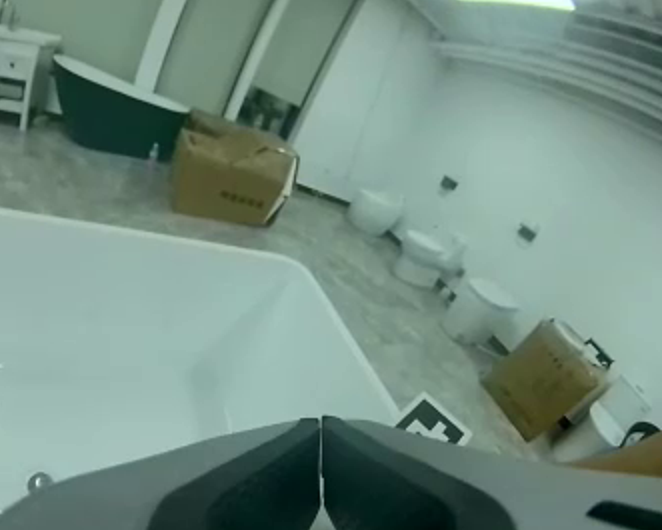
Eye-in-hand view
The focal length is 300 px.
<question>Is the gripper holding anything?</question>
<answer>No, nothing visible</answer>
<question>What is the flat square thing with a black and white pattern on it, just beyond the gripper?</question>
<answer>It is a printed visual marker, like the kind used for camera tracking.</answer>
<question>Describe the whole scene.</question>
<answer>The tilted view shows a room with bathroom fixtures, with a large white tub-like basin in front and a dark green bathtub at the back. Several white toilets or similar fixtures line the pale wall on the right, and brown cardboard boxes sit on the grey floor. The dark tips of a gripper show at the bottom.</answer>
<question>Distance from camera: which is greater, the spot at 537,183 or the spot at 217,229? Answer in a sentence.</question>
<answer>The spot at 537,183, it's more distant.</answer>
<question>How far is the bathtub @ 61,339 from where the picture was taken in m? Tell me briefly.</question>
<answer>Roughly 0.63 m from the viewpoint.</answer>
<question>In terms of distance to the camera, which is greater: the spot at 401,301 or the spot at 55,423? Answer in a sentence.</question>
<answer>The spot at 401,301 lies farther out.</answer>
